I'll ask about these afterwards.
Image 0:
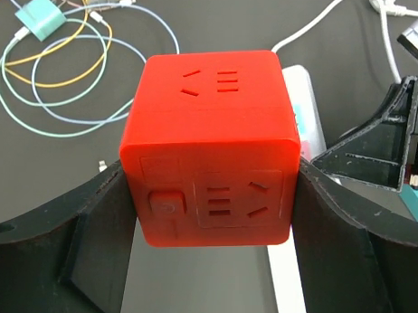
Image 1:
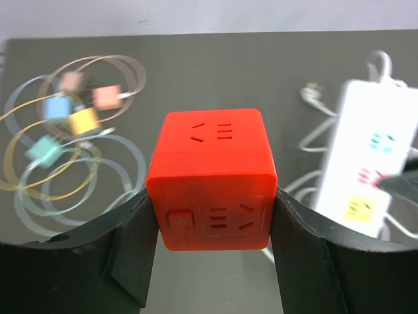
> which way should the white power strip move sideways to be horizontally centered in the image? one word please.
Left
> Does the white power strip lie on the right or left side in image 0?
Right
